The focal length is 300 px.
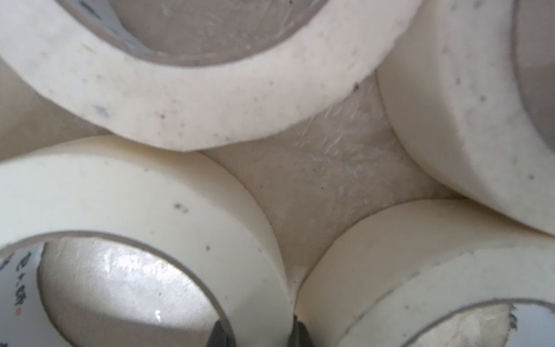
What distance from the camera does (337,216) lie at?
119 millimetres

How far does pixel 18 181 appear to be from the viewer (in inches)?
2.62

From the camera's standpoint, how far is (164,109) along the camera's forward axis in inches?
2.72

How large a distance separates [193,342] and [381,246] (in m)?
0.088

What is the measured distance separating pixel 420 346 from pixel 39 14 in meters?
0.175

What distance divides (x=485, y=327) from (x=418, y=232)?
7.8 cm

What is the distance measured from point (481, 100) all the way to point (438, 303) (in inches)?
2.11

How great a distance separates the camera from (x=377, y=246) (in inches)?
4.01

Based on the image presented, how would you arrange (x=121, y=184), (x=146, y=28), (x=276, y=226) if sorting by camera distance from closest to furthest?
(x=121, y=184) < (x=146, y=28) < (x=276, y=226)

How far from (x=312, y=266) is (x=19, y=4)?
11.7 cm

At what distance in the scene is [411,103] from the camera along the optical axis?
91 mm

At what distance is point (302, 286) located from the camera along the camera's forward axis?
0.122 meters

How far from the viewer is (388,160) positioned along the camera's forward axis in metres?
0.116

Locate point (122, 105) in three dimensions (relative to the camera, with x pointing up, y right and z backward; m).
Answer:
(0.015, -0.037, -0.068)

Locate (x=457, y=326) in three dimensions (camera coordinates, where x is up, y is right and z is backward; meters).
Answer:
(-0.064, 0.080, -0.138)

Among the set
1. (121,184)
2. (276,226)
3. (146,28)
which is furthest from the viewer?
(276,226)

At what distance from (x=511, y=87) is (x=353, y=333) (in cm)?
7.3

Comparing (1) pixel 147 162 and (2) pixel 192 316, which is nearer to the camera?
(1) pixel 147 162

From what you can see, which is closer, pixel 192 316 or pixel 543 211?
pixel 543 211

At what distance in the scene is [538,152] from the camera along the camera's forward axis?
0.265ft

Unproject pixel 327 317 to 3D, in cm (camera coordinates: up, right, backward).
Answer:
(-4.3, 1.6, -9.6)

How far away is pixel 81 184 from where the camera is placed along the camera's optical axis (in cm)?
6.8

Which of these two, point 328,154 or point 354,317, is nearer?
point 354,317
